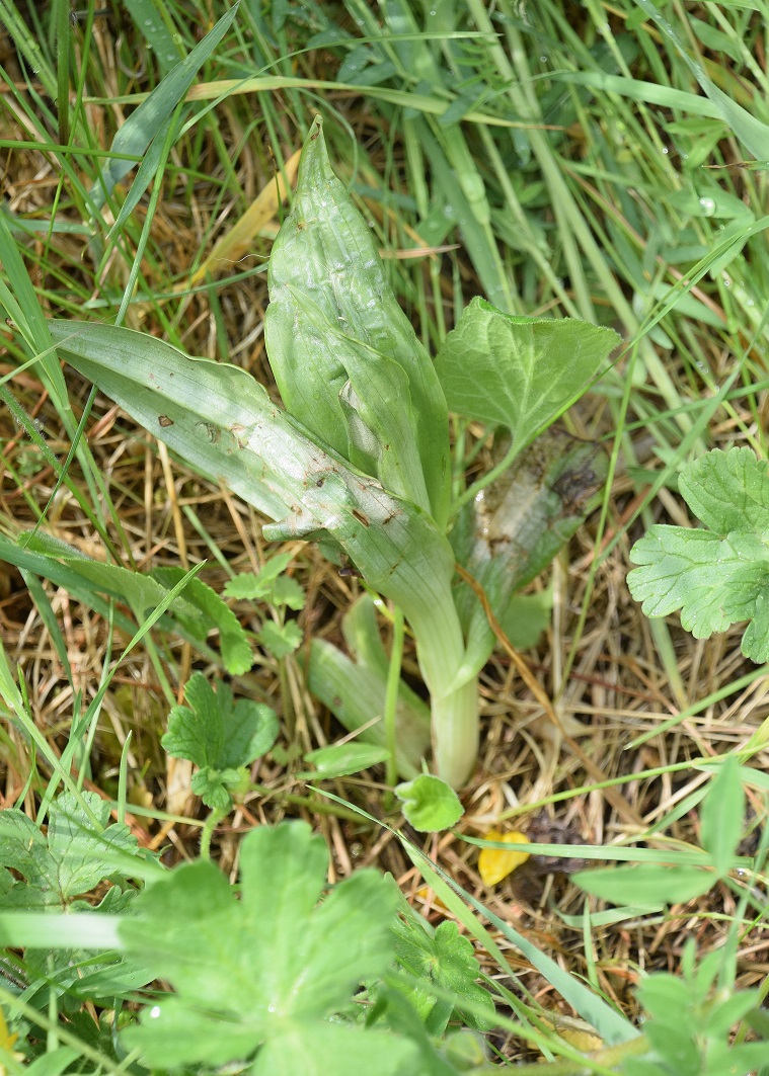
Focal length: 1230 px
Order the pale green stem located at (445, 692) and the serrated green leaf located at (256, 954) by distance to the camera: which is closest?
serrated green leaf
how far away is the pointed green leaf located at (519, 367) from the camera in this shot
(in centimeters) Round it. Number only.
26
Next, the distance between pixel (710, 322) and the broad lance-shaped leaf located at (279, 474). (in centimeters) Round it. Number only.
13
